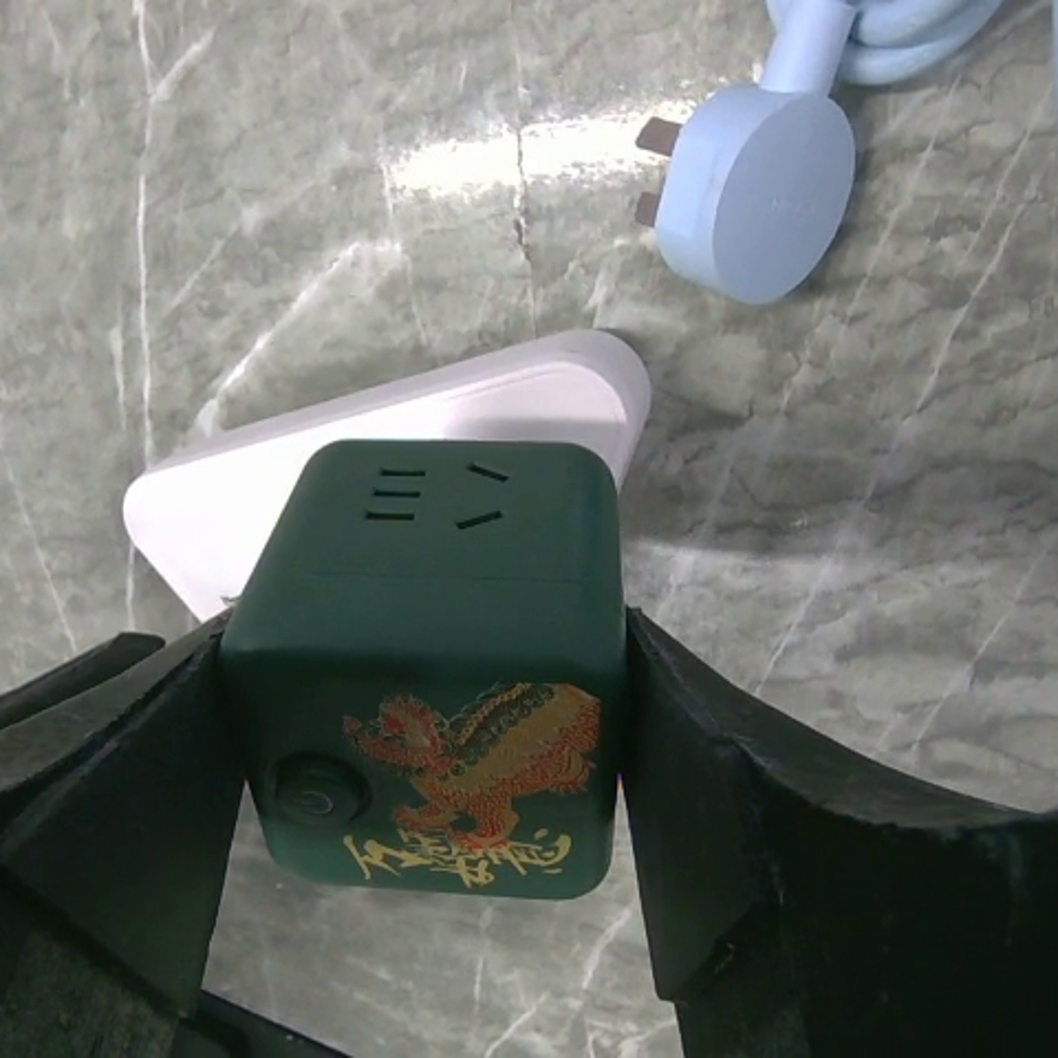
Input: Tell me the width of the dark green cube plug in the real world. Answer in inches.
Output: 2.1 in
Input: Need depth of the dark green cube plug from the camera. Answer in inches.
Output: 4.4 in
